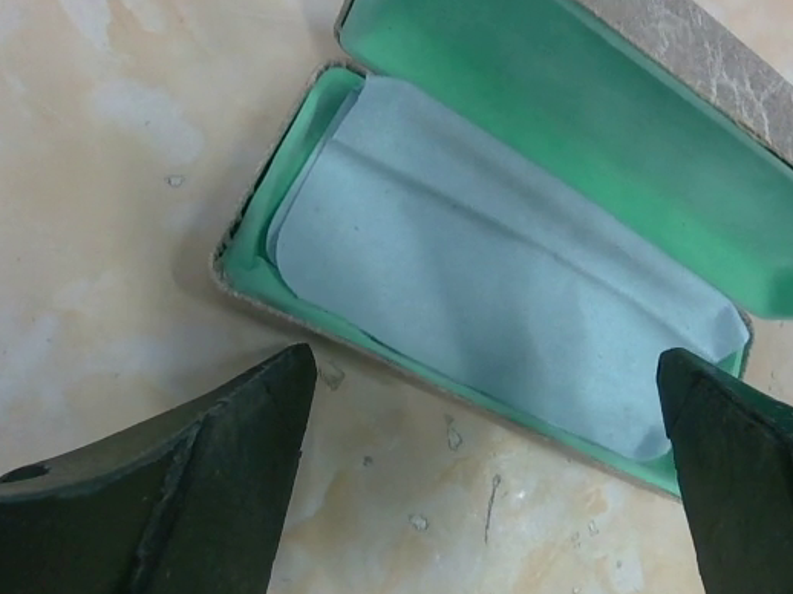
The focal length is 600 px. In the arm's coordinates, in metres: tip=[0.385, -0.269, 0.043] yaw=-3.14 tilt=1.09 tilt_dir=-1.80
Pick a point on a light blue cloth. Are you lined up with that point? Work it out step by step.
Light blue cloth: pixel (490, 279)
Spot straight below the gripper: (458, 366)
Error right in the picture ~ 0.009 m
Error up in the picture ~ 0.025 m
Picture right, in the arm's axes = (cos(yaw), sin(yaw)) = (cos(-3.14), sin(-3.14)) = (-1.000, -0.002)
Picture up, in the arm's axes = (-sin(yaw), cos(yaw)) = (0.002, -1.000)
Move = error right * picture right + error up * picture up = 0.009 * (-1.000, -0.002) + 0.025 * (0.002, -1.000) = (-0.009, -0.025) m
New position = tip + move = (0.385, -0.269) + (-0.009, -0.025) = (0.376, -0.294) m
Distance to move = sqrt((-0.009)**2 + (-0.025)**2) = 0.027 m
Lined up (within 0.02 m)? 0.027 >= 0.02, so no
